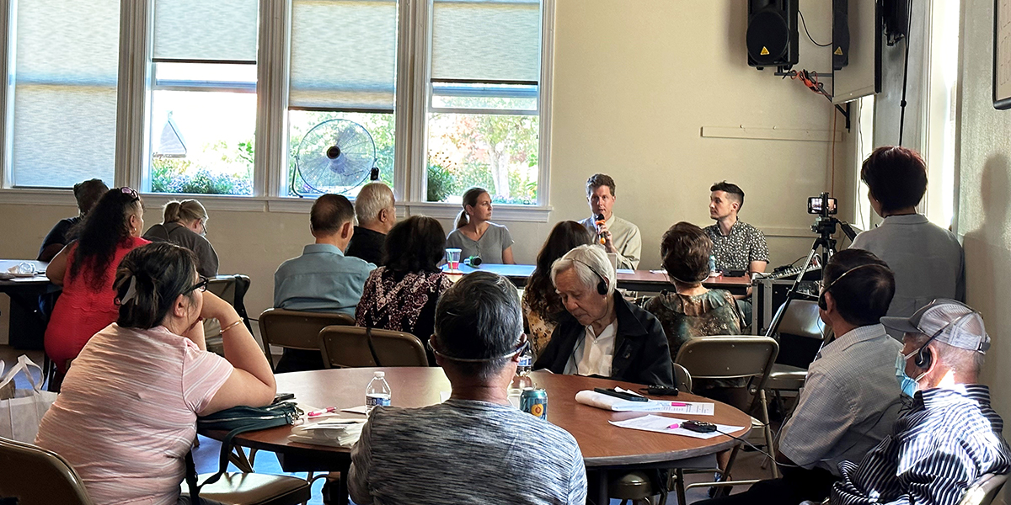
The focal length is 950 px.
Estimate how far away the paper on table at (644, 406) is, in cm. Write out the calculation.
Endpoints: (575, 397), (714, 412)
Actual size ~ 39.5 cm
Size in pixels = sqrt((714 - 575)**2 + (412 - 397)**2) = 140 px
Depth = focal length * actual size / size in pixels = 950 * 39.5 / 140 = 268.0 cm
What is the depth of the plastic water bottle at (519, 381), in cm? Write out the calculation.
Endpoints: (531, 349), (511, 404)
Actual size ~ 17.7 cm
Size in pixels = sqrt((531 - 511)**2 + (404 - 349)**2) = 59 px
Depth = focal length * actual size / size in pixels = 950 * 17.7 / 59 = 285.0 cm
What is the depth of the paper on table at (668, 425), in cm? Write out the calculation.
Endpoints: (610, 421), (744, 427)
Actual size ~ 35.1 cm
Size in pixels = sqrt((744 - 610)**2 + (427 - 421)**2) = 134 px
Depth = focal length * actual size / size in pixels = 950 * 35.1 / 134 = 248.8 cm
